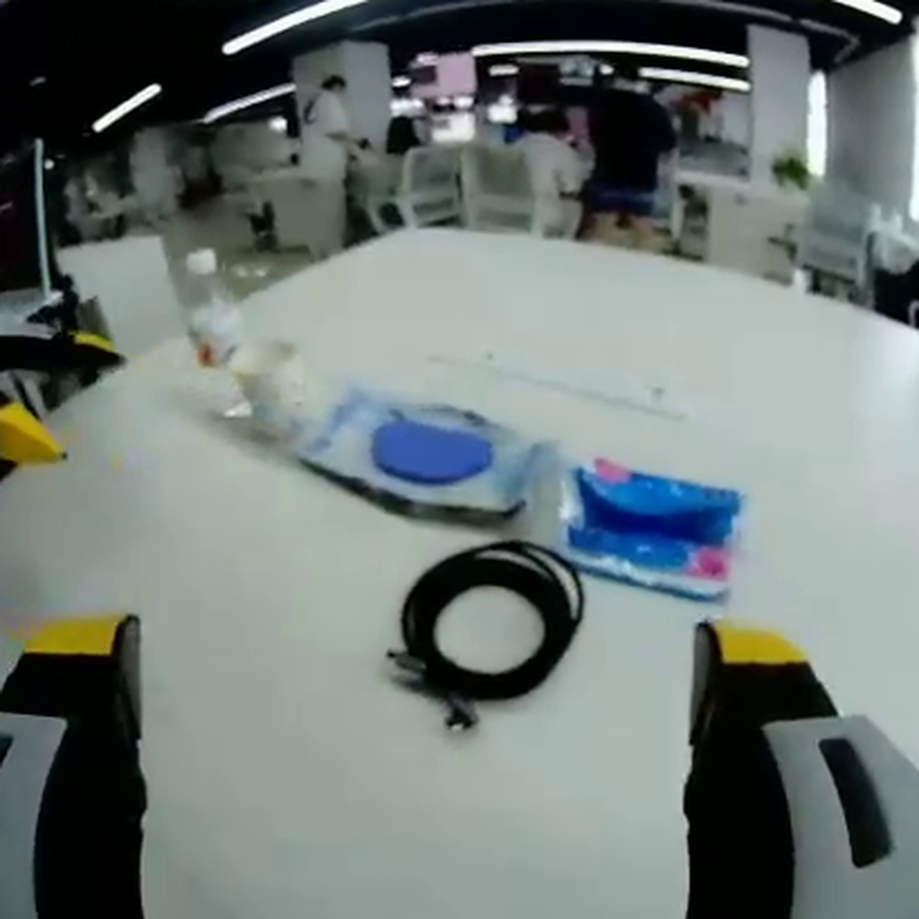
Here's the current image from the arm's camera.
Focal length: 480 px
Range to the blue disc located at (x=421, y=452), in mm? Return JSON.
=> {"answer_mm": 395}
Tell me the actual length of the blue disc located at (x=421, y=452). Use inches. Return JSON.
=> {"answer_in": 4.1}
